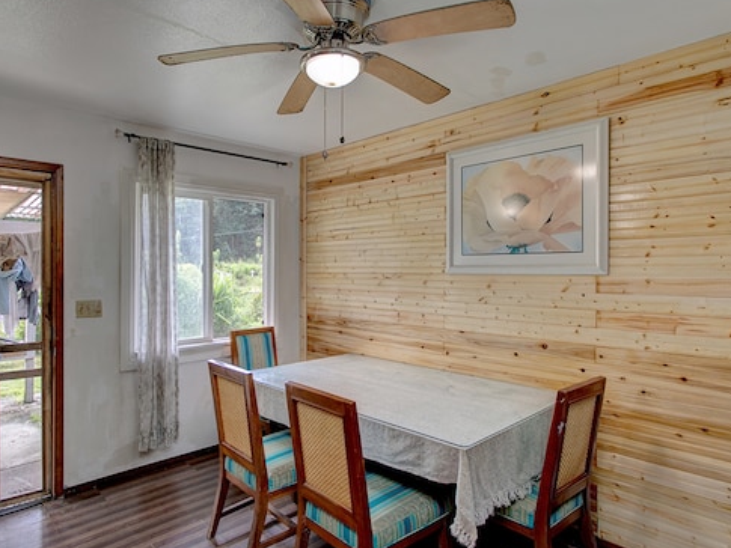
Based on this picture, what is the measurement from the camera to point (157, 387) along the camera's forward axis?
10.7 ft

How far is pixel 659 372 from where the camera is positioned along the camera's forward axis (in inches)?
92.6

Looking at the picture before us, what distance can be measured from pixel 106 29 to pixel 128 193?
1.45 metres

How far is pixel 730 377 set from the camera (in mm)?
2166

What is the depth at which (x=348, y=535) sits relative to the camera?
6.03 feet

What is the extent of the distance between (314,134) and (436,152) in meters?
0.99

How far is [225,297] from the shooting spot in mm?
3873

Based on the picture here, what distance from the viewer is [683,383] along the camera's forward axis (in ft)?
7.50

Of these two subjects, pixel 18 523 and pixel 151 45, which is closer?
pixel 151 45

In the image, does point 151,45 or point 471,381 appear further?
point 471,381

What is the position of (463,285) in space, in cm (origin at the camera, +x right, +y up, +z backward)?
(64, -7, -314)

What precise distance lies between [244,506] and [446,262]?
1.99 m

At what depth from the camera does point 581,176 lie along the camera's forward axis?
102 inches

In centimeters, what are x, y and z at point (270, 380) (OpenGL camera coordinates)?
(-59, -65, -282)

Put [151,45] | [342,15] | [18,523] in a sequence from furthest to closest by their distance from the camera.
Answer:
[18,523] → [151,45] → [342,15]

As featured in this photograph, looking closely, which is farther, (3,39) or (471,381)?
(471,381)

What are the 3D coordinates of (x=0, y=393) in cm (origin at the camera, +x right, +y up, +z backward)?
(-249, -82, -301)

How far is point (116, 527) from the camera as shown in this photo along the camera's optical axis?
2591mm

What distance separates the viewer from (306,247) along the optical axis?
433 cm

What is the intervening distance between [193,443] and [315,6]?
3248 millimetres

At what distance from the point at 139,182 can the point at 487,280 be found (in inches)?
97.3

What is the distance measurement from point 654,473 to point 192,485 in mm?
2740

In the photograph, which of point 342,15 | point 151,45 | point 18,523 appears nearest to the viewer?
point 342,15
